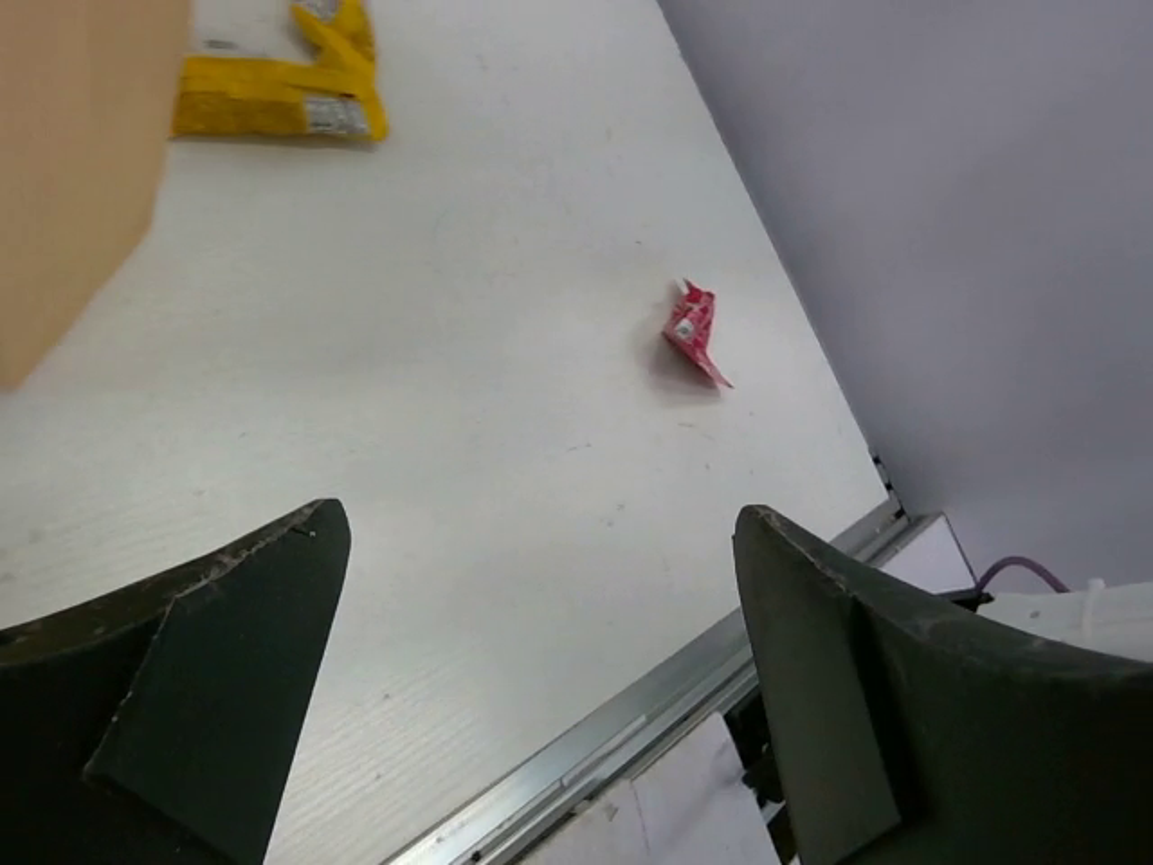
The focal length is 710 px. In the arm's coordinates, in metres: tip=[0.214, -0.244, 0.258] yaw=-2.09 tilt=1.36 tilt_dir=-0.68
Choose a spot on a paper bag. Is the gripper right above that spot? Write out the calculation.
Paper bag: pixel (90, 67)
Spot straight below the gripper: (244, 645)
Gap right in the picture ≈ -0.110 m
Gap up in the picture ≈ 0.144 m
Picture right, in the arm's axes = (cos(yaw), sin(yaw)) = (cos(-2.09), sin(-2.09)) = (-0.496, -0.868)
Picture up, in the arm's axes = (-sin(yaw), cos(yaw)) = (0.868, -0.496)
Move = gap right × picture right + gap up × picture up = -0.110 × (-0.496, -0.868) + 0.144 × (0.868, -0.496) = (0.180, 0.024) m
Goal = tip + move = (0.214, -0.244) + (0.180, 0.024) = (0.394, -0.220) m
Length of the move = √(0.180² + 0.024²) = 0.182 m
Lined up (within 0.02 m)? 0.182 ≥ 0.02, so no
